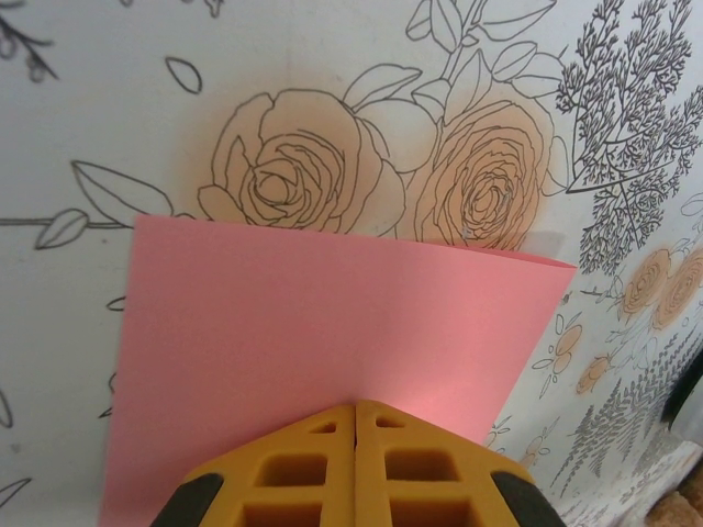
Is the pink paper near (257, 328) positioned less than 20mm from the arm's fingertips?
[A] No [B] Yes
A
